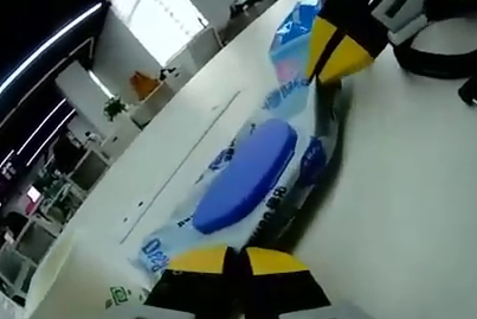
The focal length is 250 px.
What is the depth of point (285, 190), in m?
0.135
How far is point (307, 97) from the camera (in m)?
0.186
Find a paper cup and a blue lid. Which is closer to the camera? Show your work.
Paper cup: at (79, 280), depth ≈ 9.3 cm
Blue lid: at (262, 158), depth ≈ 17.2 cm
Comparison: 9.3 < 17.2
Closer: paper cup
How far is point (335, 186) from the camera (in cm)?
13.8
